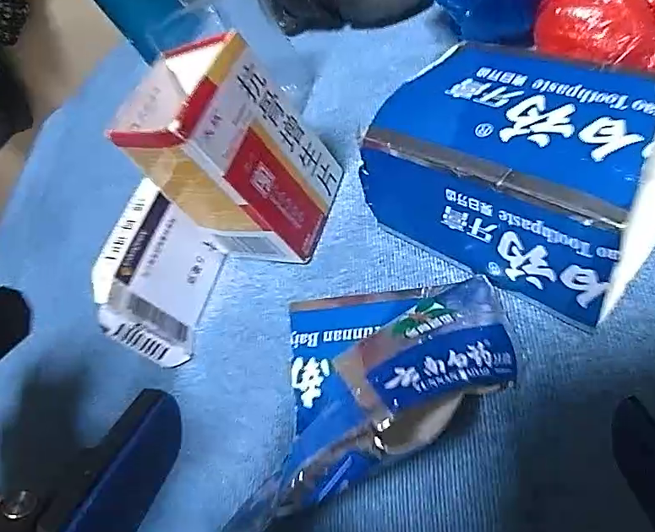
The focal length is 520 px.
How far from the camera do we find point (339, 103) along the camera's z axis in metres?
0.252

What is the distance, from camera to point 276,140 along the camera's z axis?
7.18 inches

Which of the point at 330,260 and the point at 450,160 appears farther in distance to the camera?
the point at 330,260

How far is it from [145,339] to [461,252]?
127mm

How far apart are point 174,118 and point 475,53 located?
0.334 feet

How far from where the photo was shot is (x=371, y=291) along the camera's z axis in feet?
0.597

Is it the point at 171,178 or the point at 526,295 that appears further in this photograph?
the point at 171,178

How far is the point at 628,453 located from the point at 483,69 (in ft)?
0.404

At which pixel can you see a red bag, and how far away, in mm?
(612,8), 137 mm

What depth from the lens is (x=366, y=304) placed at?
175mm

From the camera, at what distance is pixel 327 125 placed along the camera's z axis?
247mm

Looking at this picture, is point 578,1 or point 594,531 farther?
point 578,1

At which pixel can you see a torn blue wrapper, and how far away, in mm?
(384, 388), 134 mm

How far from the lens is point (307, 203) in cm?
19.9

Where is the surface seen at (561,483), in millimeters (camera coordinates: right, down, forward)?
(59, 58, 118)

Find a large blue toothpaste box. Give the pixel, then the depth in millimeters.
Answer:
[510, 170], 128 millimeters

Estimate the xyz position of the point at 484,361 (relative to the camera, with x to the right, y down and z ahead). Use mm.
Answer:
(42, 26, 134)

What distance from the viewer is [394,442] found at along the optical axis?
0.422 ft

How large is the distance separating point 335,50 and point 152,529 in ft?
0.857

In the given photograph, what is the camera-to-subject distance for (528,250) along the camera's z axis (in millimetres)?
133
